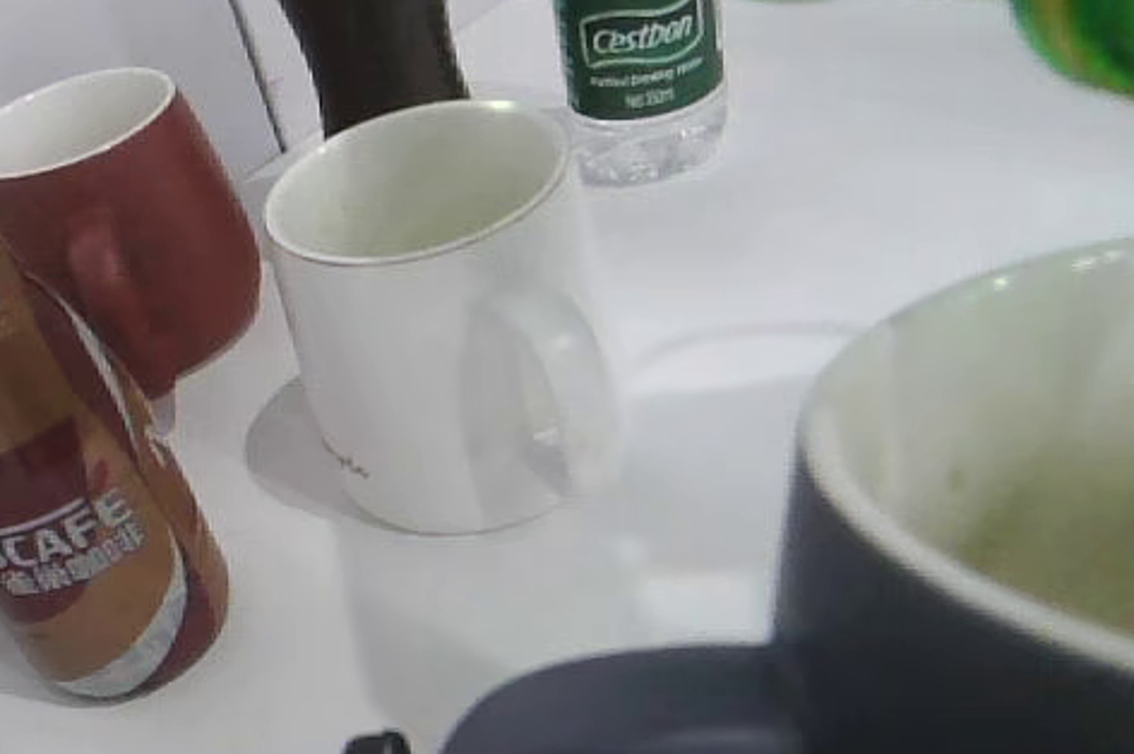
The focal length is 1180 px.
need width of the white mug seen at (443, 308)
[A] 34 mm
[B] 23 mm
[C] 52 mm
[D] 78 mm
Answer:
[D]
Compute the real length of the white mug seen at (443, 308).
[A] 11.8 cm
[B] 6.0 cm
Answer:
[A]
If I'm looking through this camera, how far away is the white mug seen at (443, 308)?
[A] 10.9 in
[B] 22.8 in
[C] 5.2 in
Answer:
[A]
